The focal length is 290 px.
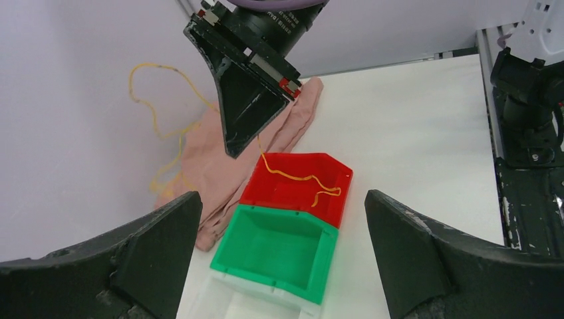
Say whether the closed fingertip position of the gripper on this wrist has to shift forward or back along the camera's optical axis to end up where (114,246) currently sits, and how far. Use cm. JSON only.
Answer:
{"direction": "back", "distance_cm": 6.9}

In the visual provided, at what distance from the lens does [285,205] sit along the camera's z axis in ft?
1.583

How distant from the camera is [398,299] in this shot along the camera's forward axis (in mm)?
107

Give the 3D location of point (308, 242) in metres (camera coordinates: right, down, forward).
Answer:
(0.039, 0.145, 0.506)

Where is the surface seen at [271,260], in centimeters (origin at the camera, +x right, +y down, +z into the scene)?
(-2.7, 17.9, 51.6)

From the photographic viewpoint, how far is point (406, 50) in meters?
0.766

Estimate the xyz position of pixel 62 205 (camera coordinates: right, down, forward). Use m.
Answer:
(-0.436, 0.088, 0.555)

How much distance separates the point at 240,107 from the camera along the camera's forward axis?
10.14 inches

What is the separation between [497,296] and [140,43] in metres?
0.832

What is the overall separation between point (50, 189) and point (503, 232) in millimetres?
771

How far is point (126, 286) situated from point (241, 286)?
0.381 metres

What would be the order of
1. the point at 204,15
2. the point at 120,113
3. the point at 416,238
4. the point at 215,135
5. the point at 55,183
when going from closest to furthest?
the point at 416,238
the point at 204,15
the point at 55,183
the point at 120,113
the point at 215,135

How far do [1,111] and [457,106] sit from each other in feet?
2.722

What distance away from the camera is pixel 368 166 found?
1.845ft

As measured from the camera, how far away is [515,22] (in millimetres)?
647

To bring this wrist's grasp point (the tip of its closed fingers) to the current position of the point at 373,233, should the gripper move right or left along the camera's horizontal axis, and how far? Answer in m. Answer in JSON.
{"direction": "right", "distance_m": 0.043}

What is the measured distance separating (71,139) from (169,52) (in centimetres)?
35.1

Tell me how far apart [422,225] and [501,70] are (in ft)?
1.480

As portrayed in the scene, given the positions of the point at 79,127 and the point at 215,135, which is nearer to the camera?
the point at 79,127

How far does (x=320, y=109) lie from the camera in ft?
2.355

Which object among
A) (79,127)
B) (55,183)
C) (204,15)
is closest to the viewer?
(204,15)

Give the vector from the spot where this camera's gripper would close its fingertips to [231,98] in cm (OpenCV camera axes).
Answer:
(-4.6, -7.3, 10.2)

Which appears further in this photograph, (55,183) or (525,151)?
(55,183)

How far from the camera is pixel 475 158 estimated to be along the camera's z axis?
0.488 meters

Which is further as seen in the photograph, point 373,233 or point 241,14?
point 241,14

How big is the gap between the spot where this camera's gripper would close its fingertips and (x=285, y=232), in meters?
0.397

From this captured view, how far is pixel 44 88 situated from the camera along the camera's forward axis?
53.5 cm
